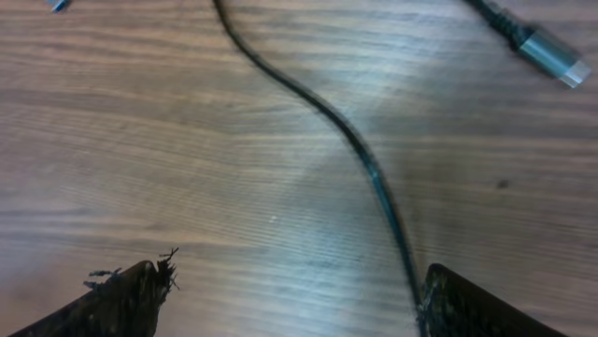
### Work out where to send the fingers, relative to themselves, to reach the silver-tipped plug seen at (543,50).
right 10.2cm, up 6.4cm, forward 6.2cm

